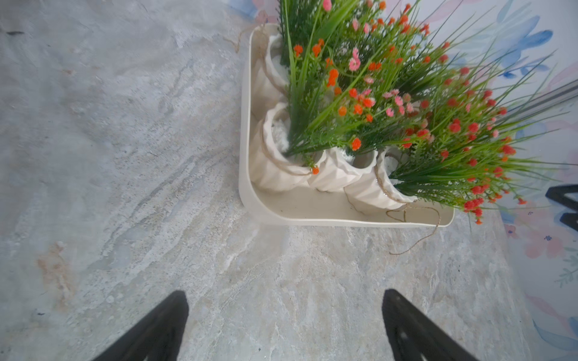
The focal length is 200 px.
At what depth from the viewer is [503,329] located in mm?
429

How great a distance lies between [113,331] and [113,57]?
28.4 centimetres

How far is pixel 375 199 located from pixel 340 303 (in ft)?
0.503

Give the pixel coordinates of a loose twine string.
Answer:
(418, 242)

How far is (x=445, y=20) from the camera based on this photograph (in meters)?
0.396

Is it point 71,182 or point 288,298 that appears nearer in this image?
point 71,182

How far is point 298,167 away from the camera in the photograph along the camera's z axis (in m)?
0.216

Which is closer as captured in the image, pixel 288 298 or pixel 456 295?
pixel 288 298

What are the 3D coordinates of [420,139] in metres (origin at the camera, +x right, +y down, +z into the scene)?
(0.141, -0.043, 0.210)

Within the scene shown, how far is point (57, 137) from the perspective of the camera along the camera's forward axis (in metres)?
0.205

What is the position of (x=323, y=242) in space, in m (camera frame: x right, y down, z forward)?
(0.057, 0.083, 0.303)

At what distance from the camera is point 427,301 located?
359mm

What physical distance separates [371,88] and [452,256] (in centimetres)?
41.1

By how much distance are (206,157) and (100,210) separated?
0.387 feet

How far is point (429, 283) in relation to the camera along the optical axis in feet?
1.231

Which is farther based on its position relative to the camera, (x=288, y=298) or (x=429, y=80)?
(x=429, y=80)

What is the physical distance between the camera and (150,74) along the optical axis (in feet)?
0.858

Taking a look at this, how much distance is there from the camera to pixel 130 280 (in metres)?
0.199
